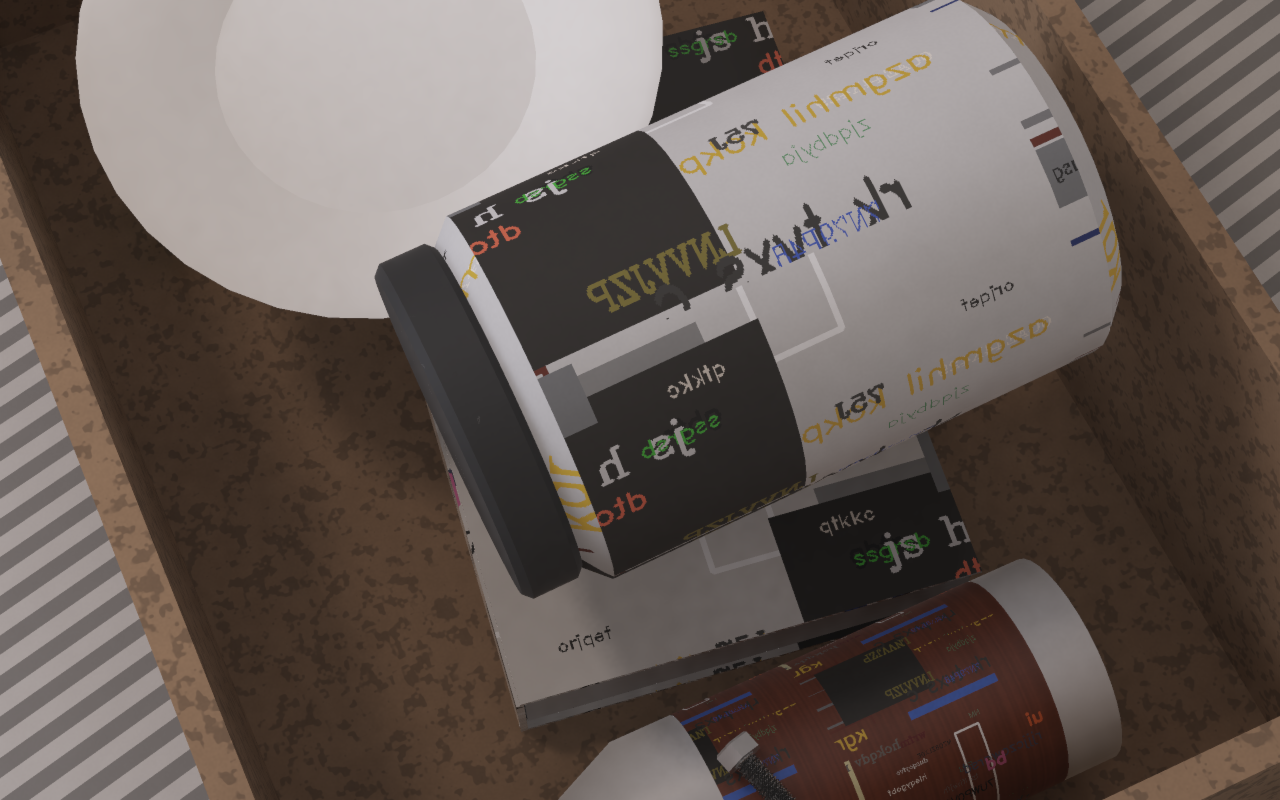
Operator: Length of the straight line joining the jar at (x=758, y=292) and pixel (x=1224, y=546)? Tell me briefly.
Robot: Measured point to point, the jar at (x=758, y=292) and pixel (x=1224, y=546) are 17.2cm apart.
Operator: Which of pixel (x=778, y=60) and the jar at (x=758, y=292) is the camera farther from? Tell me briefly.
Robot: Of pixel (x=778, y=60) and the jar at (x=758, y=292), the more remote from the camera is pixel (x=778, y=60).
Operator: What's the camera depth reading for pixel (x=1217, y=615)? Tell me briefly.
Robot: In camera coordinates, pixel (x=1217, y=615) has a depth of 59.6cm.
